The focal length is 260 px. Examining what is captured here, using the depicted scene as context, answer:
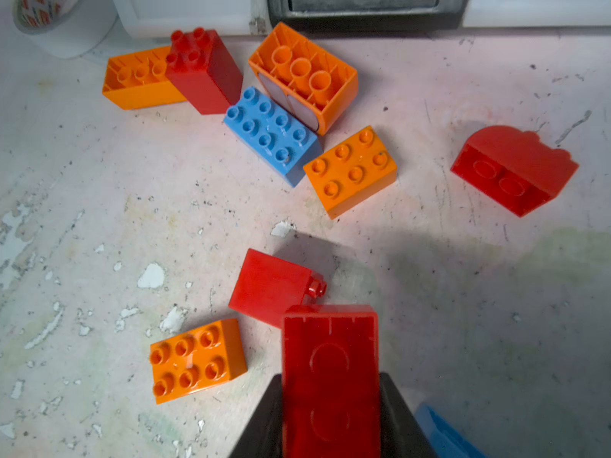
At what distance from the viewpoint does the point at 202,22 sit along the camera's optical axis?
194mm

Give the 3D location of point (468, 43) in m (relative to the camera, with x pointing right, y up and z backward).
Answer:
(0.114, 0.120, -0.174)

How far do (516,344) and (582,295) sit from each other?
0.043 meters

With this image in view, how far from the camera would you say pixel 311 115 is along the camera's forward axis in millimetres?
154

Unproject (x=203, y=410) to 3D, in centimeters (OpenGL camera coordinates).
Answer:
(-6.3, -10.6, -16.4)

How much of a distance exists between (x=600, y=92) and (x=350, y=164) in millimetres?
158

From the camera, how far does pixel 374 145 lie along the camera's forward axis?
15.4 cm

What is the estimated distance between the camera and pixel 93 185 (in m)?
0.231

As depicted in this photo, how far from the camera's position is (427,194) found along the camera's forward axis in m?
0.158

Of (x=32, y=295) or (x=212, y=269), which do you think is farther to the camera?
(x=32, y=295)

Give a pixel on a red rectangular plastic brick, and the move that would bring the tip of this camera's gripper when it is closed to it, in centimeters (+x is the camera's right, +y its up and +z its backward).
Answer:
[330, 348], offset (0.0, 1.7, 1.1)

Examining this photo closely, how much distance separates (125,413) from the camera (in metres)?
0.177

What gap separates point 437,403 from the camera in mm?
131

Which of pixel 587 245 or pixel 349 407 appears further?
pixel 587 245

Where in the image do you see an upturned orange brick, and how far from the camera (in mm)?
(303, 76), 154 mm

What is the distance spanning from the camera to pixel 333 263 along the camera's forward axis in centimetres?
16.3

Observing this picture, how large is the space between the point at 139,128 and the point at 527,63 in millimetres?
296

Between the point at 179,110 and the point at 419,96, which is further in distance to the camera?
the point at 179,110

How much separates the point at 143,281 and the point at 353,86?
0.191 m
